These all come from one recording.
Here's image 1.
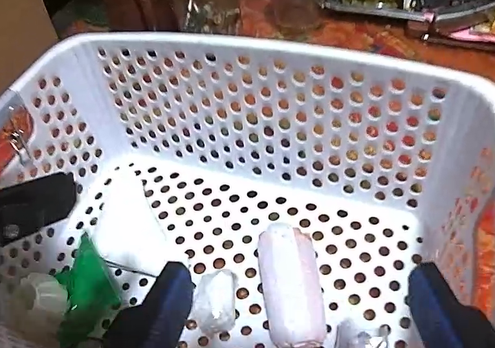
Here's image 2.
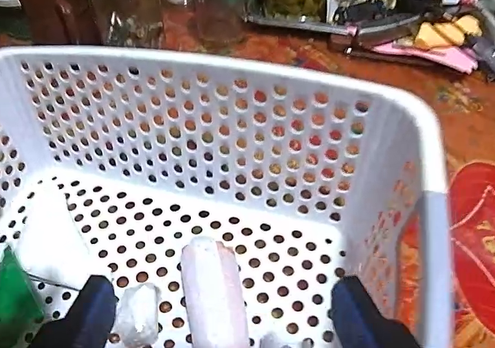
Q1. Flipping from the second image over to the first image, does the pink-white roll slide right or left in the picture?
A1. Right.

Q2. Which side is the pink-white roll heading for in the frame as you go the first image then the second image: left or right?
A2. Left.

